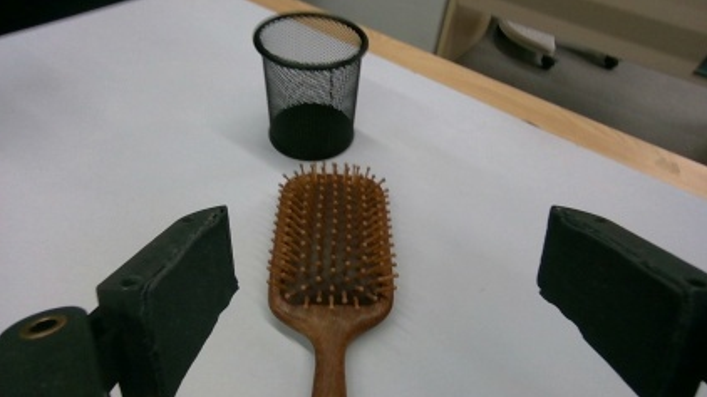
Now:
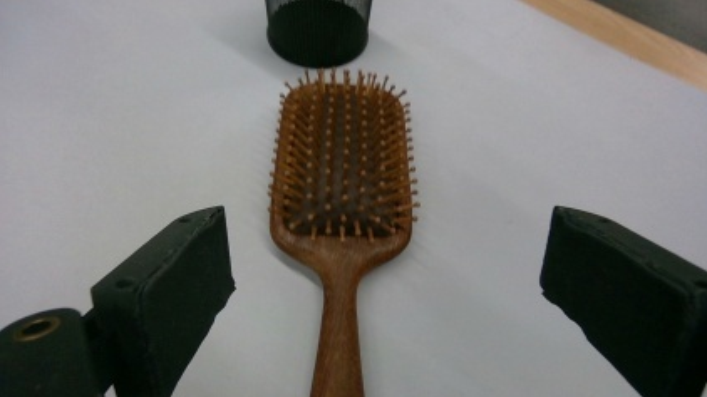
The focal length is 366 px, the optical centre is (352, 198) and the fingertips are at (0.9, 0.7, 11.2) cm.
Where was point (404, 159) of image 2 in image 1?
[384, 237]
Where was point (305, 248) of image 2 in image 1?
[299, 316]
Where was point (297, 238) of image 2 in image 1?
[292, 307]
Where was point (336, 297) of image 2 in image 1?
[326, 361]
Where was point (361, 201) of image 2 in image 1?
[347, 273]
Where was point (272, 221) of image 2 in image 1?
[270, 293]
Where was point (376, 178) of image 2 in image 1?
[360, 253]
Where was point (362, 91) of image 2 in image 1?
[348, 180]
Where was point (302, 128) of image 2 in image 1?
[297, 212]
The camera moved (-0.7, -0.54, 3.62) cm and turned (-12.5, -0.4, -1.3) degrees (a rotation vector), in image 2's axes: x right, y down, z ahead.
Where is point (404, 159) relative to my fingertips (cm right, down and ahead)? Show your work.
Same point in image 1: (384, 237)
Lens distortion: small
Without the rotation = (384, 237) rotated by (12.5, 0.4, 1.3) degrees = (387, 158)
Shift in x = 387 - 404 = -17 px
Pixels from centre = 387 - 352 = 35 px
Depth = (focal length * move right - pixels from centre * move ahead) / shift = (366 * (-0.7) - 35 * 3.62) / (-17) = (-256.2 - 126.7) / (-17) = -382.9 / (-17) = 22.5 cm
Right of the camera = (x - centre x) * depth / focal length = (404 - 352) * 22.5 / 366 = 3.2 cm
Down from the camera = (y - centre y) * depth / focal length = (159 - 198) * 22.5 / 366 = -2.4 cm
Offset = (right, down, depth) - fingertips = (3.2, -2.4, 22.5) - (0.9, 0.7, 11.2) = (2.3, -3.1, 11.3) cm
Is that point where the fingertips would close? no
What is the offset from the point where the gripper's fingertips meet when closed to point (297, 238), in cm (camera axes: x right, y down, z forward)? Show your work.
Same point in image 1: (292, 307)
Lens distortion: small
Without the rotation = (292, 307) rotated by (12.5, 0.4, 1.3) degrees = (295, 223)
Shift in y = 223 - 238 = -15 px
Pixels from centre = 223 - 198 = 25 px
Depth = (focal length * move down - pixels from centre * move ahead) / shift = (366 * (-0.54) - 25 * 3.62) / (-15) = (-197.64 - 90.5) / (-15) = -288.14 / (-15) = 19.2 cm
Right of the camera = (x - centre x) * depth / focal length = (297 - 352) * 19.2 / 366 = -2.9 cm
Down from the camera = (y - centre y) * depth / focal length = (238 - 198) * 19.2 / 366 = 2.1 cm
Offset = (right, down, depth) - fingertips = (-2.9, 2.1, 19.2) - (0.9, 0.7, 11.2) = (-3.8, 1.4, 8.0) cm
Is that point where the fingertips would close? no
